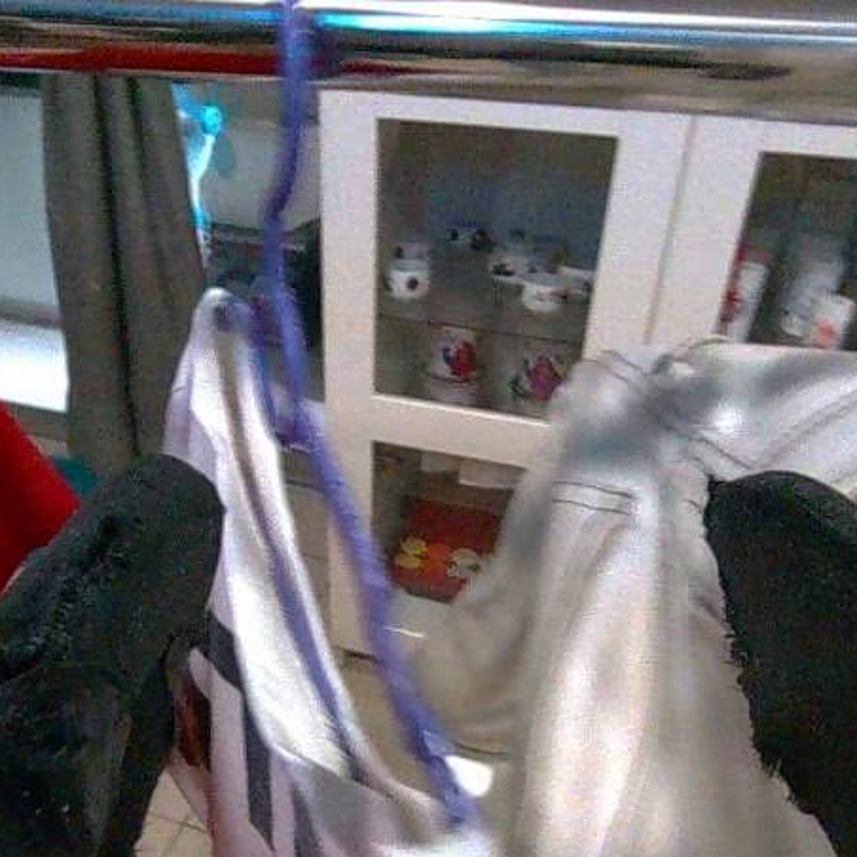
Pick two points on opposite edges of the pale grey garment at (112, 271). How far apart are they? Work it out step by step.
True size ≈ 22.0 cm
Opposite edges: (57, 277), (199, 264)
Size in the image = √((199 - 57)² + (277 - 264)²) = 143 px
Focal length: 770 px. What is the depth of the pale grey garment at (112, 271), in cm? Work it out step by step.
Depth = focal length × true size / size in the image = 770 × 22.0 / 143 = 118.5 cm
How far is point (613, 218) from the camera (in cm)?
75.8
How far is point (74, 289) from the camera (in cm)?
117.6
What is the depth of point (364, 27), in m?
0.166
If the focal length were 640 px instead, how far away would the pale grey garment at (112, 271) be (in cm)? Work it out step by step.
Depth = focal length × true size / size in the image = 640 × 22.0 / 143 = 98.5 cm
